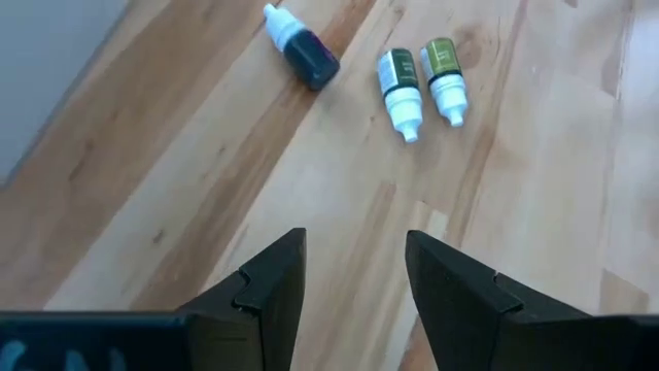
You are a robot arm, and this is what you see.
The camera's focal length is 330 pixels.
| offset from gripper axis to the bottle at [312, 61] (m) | left 0.020, then up 0.058 |
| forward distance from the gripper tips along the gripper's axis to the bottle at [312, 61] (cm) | 7.8 |
